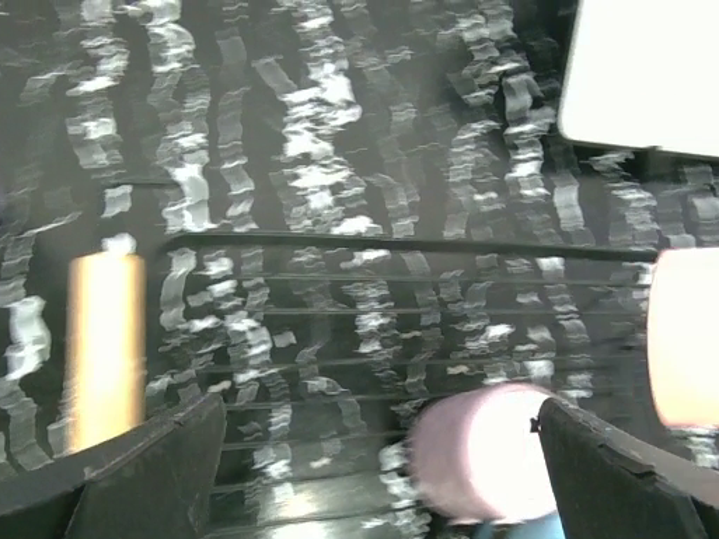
Holding the camera still, in which sideways direction must the pink cup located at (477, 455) be moved to be centred in the image?
Answer:
left
do the fingertips undershoot the pink cup when the gripper goes 37 mm forward? Yes or no?
Answer:
yes
